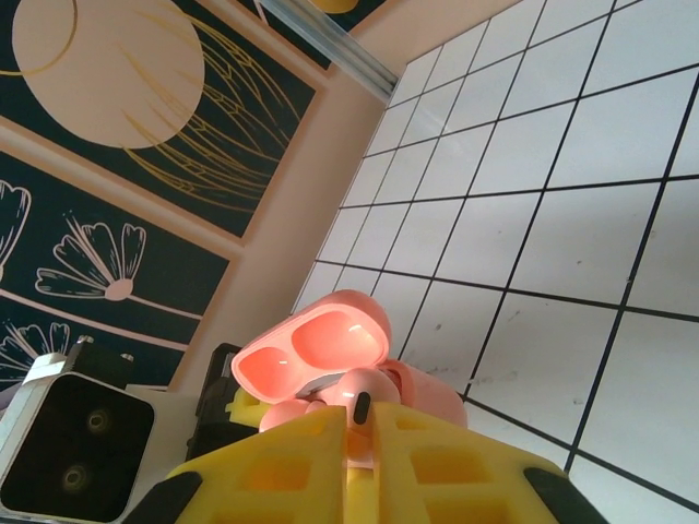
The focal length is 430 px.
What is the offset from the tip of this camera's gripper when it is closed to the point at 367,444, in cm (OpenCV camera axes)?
(0.2, 0.7, 0.7)

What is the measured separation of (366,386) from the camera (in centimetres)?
10.0

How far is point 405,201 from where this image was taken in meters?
0.581

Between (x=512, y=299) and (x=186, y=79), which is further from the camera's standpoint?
(x=186, y=79)

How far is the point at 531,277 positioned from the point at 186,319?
0.556 m

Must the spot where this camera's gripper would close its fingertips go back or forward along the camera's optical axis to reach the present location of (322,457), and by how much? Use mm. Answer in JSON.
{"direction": "back", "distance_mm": 26}

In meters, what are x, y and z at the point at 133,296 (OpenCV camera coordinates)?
(-0.339, 0.047, 0.675)

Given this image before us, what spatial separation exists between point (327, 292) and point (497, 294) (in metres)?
0.311

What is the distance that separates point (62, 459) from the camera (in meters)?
0.134

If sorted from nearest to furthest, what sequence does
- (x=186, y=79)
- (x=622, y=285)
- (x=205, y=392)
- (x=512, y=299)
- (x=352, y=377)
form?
1. (x=352, y=377)
2. (x=205, y=392)
3. (x=622, y=285)
4. (x=512, y=299)
5. (x=186, y=79)

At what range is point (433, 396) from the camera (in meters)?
0.105

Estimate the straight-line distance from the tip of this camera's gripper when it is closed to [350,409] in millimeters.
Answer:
7

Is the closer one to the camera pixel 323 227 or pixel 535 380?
pixel 535 380

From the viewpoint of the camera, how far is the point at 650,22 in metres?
0.379

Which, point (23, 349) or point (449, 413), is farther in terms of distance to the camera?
point (23, 349)

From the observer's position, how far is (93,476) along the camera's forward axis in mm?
140

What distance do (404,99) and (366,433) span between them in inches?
27.95

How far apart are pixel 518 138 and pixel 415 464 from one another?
452 millimetres

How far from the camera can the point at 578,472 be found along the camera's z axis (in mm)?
268

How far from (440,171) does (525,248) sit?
0.648 feet

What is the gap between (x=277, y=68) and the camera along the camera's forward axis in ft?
2.490

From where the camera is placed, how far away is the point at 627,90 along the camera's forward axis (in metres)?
0.366

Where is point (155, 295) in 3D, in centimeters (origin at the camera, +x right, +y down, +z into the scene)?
(-31.1, 4.6, 69.0)

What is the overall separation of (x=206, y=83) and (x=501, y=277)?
0.580m

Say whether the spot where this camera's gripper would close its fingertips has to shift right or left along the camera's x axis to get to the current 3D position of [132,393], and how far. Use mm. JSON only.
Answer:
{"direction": "left", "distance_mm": 85}

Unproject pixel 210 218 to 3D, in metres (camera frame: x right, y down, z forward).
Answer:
(-0.233, -0.080, 0.723)

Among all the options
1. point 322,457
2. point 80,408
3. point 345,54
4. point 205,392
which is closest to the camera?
point 322,457
